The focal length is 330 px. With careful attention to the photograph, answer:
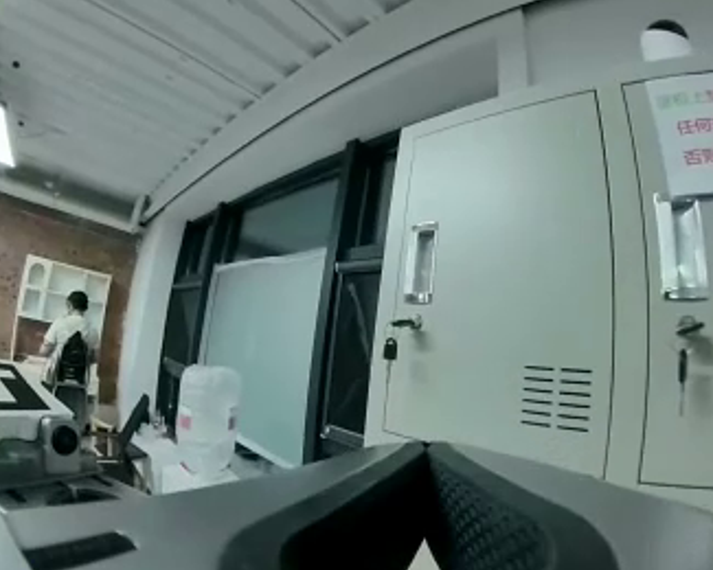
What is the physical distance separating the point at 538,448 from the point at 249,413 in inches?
84.44

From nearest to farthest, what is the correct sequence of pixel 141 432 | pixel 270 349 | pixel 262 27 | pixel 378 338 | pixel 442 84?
pixel 378 338 → pixel 442 84 → pixel 262 27 → pixel 270 349 → pixel 141 432

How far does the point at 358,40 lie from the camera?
4.476ft

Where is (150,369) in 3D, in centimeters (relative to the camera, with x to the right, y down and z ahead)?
(-216.9, 85.2, 328.7)

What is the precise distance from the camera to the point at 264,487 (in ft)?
0.250

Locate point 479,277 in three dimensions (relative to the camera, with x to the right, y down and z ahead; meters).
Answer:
(0.135, -0.009, 0.350)

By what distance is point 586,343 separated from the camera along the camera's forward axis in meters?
0.254

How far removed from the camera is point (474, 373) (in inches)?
13.03

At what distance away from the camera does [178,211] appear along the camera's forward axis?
11.177 ft

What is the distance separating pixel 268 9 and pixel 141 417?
299.6 centimetres

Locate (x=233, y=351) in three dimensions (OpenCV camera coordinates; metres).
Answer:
(-0.891, 0.473, 2.385)

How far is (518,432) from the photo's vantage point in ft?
0.929

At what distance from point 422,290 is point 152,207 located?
4.240 metres

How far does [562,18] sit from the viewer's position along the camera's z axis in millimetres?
772

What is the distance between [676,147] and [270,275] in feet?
7.180

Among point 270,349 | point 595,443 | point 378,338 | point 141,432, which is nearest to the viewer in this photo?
point 595,443

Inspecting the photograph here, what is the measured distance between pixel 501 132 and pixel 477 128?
3.9 centimetres

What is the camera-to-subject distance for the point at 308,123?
1.707 metres

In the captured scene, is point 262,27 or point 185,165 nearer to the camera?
point 262,27

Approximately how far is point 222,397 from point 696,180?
1632mm

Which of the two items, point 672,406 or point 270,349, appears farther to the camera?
point 270,349

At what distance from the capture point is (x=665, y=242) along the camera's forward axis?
0.702 feet

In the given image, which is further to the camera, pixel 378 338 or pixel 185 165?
pixel 185 165
